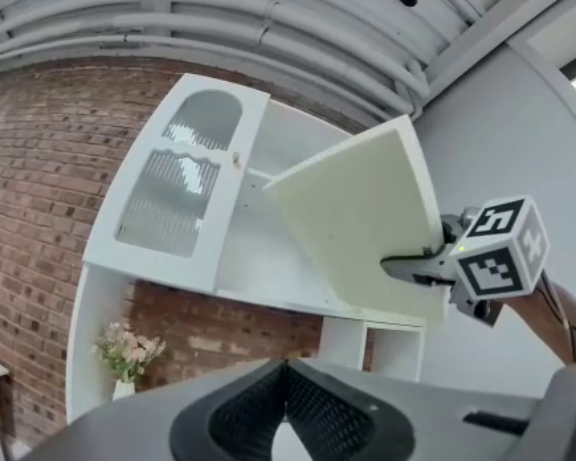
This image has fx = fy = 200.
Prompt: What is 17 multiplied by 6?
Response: It is 102.

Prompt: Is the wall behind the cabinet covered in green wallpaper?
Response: No, the wall behind the cabinet is brick.

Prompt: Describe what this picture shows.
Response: A wide-angle view from a gripper shows a white cabinet with a ribbed-glass door against a brick wall, flowers in a white vase, and another gripper with a marker cube beside a pale panel.

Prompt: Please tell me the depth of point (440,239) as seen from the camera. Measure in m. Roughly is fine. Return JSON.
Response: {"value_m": 0.21}

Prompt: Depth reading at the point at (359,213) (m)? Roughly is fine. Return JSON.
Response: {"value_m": 0.25}

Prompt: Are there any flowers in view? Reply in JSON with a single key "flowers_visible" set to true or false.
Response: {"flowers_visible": true}

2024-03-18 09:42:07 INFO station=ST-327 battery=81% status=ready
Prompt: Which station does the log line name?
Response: The log line names station ST-327.

